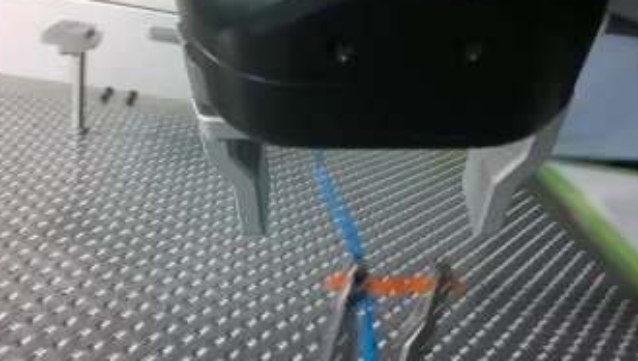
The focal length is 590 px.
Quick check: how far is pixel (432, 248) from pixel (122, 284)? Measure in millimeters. 271 millimetres
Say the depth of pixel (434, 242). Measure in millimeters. 546 millimetres
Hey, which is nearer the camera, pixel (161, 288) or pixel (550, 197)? Pixel (161, 288)
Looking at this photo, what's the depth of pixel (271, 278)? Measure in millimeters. 447 millimetres
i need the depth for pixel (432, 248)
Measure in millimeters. 534 millimetres
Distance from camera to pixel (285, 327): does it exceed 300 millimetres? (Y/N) Y
